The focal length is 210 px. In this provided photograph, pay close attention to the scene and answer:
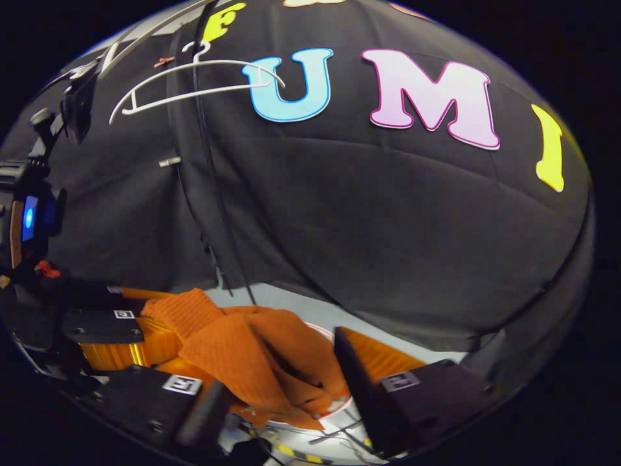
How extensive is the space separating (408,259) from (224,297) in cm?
112.9

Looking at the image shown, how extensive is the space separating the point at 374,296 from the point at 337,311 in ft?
1.002

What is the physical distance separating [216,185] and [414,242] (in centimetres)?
60.8

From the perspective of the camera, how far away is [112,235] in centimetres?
79.3

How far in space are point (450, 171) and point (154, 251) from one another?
4.688 ft

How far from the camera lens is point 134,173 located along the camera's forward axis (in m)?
0.664

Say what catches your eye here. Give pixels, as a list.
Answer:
- black cable (215, 180)

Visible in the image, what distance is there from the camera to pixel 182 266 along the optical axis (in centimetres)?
109.9

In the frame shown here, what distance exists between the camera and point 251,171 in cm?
72.2

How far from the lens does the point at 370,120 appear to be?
44.5 centimetres

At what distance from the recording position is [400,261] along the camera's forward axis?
659 mm

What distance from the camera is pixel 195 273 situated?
115.1 cm

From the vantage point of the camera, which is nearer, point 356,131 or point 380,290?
point 356,131

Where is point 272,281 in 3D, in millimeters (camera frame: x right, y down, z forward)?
(-235, 344, 1228)

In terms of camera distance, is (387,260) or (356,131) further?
(387,260)

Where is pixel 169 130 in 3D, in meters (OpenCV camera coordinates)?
(-0.623, -0.545, 0.660)

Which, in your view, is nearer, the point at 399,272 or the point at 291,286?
the point at 399,272

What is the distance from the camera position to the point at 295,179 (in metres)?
0.665
